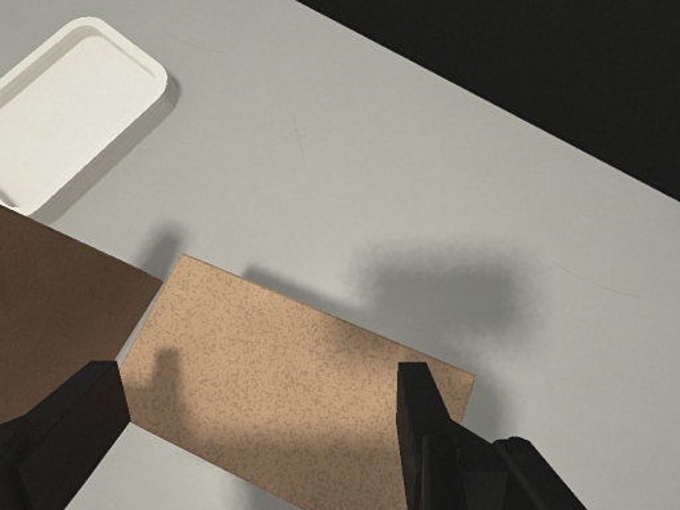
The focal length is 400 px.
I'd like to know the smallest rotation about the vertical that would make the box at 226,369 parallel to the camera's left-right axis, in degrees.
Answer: Approx. 23 degrees.
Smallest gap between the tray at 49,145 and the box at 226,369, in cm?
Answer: Approx. 11.0 cm.
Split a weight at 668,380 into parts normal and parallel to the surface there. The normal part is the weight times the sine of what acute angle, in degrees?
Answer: Approx. 90 degrees.
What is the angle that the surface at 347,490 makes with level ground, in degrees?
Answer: Approx. 0 degrees.
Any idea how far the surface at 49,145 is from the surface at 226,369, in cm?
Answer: Approx. 20.1 cm.
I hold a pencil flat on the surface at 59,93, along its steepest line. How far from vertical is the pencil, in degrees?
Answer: Approx. 90 degrees.
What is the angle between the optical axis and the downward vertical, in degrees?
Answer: Approx. 16 degrees.
